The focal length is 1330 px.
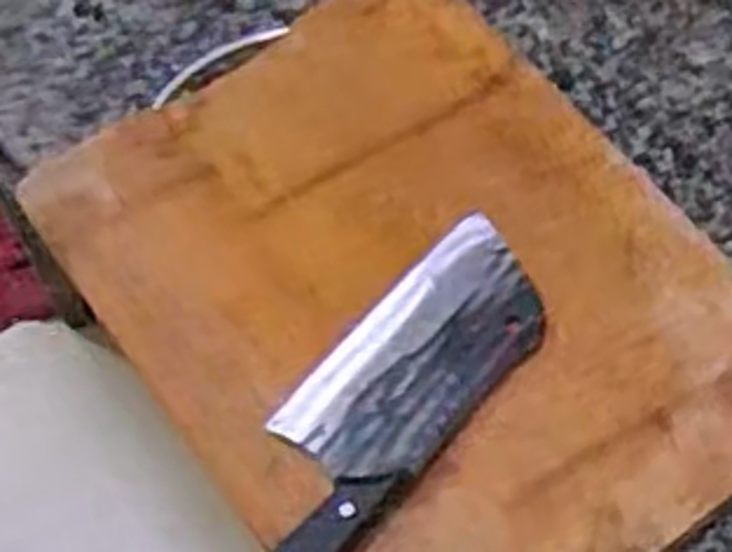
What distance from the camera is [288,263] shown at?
76.7cm

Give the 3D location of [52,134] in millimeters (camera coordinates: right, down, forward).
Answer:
(-191, -86, 825)

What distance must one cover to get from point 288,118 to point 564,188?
17.0cm

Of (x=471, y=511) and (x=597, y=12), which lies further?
(x=597, y=12)

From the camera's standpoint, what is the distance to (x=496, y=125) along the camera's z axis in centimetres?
79.0

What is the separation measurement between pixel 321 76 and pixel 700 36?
0.784 feet

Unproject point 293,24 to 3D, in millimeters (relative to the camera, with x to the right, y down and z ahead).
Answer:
(-45, -158, 842)

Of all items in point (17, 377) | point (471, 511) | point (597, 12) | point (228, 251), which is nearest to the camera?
point (471, 511)

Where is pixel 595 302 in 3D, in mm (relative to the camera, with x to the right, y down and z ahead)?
(127, 15, 733)

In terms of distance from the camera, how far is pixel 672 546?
0.666 metres

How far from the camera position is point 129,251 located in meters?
0.769

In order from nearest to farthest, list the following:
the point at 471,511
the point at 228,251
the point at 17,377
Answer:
the point at 471,511
the point at 228,251
the point at 17,377

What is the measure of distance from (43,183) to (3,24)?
13.4cm

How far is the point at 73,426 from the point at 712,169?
3.029 ft

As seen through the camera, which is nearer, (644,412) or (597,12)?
(644,412)

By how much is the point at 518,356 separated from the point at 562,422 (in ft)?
0.144

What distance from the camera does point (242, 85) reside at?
2.682ft

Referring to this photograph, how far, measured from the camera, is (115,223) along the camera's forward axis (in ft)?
2.540

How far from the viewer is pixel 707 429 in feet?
2.264

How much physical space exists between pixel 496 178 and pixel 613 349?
0.418 feet

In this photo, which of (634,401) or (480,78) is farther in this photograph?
(480,78)

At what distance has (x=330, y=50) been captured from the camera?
823mm

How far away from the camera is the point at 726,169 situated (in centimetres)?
78.9
